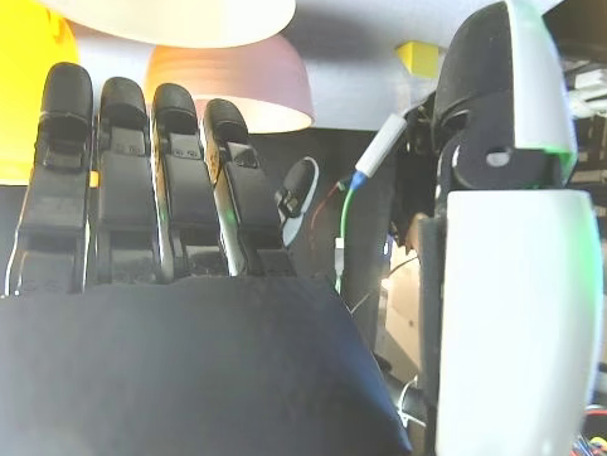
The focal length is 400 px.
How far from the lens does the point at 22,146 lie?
23.3 cm

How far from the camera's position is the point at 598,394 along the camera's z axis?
1.633 feet

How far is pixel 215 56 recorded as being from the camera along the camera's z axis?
0.315 meters

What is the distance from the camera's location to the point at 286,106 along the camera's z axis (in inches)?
13.17
